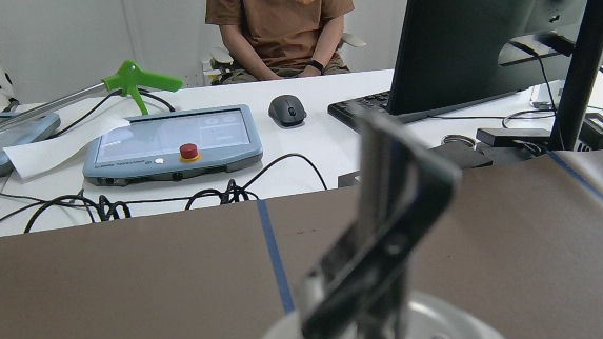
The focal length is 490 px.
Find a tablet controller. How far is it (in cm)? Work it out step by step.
Location: (175, 141)
Edge pixels: (85, 156), (259, 136)
Size in the image = √((259 − 85)² + (156 − 136)²) = 175 px
Real size ≈ 29.7 cm
Depth = focal length × real size / size in the image = 490 × 29.7 / 175 = 83.2 cm
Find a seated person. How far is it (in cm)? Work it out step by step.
Location: (280, 26)
Edge pixels: (221, 33), (342, 33)
Size in the image = 342 − 221 = 121 px
Real size ≈ 44.9 cm
Depth = focal length × real size / size in the image = 490 × 44.9 / 121 = 181.8 cm
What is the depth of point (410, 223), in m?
0.144
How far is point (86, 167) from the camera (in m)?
0.796
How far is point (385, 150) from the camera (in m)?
0.142
